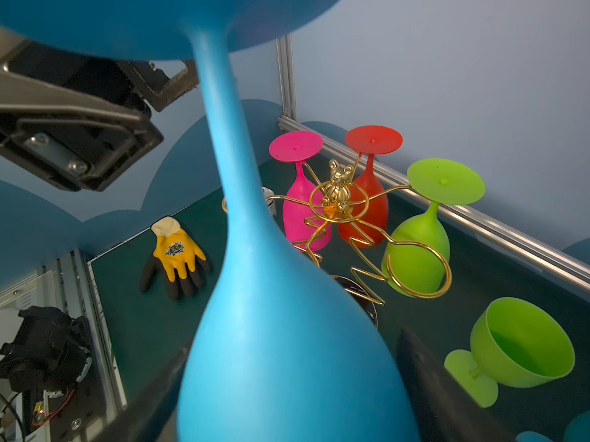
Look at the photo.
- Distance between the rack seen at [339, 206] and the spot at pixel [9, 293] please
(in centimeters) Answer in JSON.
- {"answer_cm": 79.7}
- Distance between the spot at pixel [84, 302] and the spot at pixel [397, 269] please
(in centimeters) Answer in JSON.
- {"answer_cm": 64.2}
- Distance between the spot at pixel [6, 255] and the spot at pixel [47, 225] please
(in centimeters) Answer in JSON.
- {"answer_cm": 9.5}
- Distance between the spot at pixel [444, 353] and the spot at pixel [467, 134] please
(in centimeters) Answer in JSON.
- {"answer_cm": 38.8}
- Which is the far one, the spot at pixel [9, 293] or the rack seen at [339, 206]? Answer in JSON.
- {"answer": "spot at pixel [9, 293]"}
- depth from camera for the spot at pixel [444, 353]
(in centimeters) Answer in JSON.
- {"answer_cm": 43.8}
